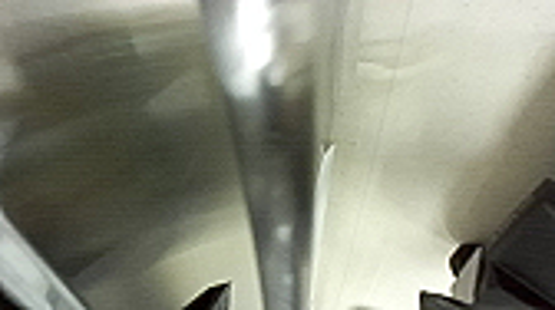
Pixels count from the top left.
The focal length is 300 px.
**Question:** What's the z-distance of the spot at pixel x=37, y=252 from the camera?
Options: 171mm | 116mm | 369mm | 251mm
**Answer:** 171mm

**Question:** How much farther away does the spot at pixel x=150, y=70 sit than the spot at pixel x=47, y=67?
Options: 99mm | 45mm
**Answer:** 45mm

**Question:** Nearer to camera: the spot at pixel x=127, y=113, or the spot at pixel x=424, y=126?
Options: the spot at pixel x=127, y=113 | the spot at pixel x=424, y=126
**Answer:** the spot at pixel x=127, y=113

**Question:** how far is the spot at pixel x=127, y=113 from the spot at pixel x=150, y=70 in real life
Options: 99mm | 33mm | 58mm | 171mm
**Answer:** 33mm

**Question:** what is distance of the spot at pixel x=368, y=110 to the camera
Options: 2536mm | 401mm | 1371mm | 742mm
**Answer:** 742mm

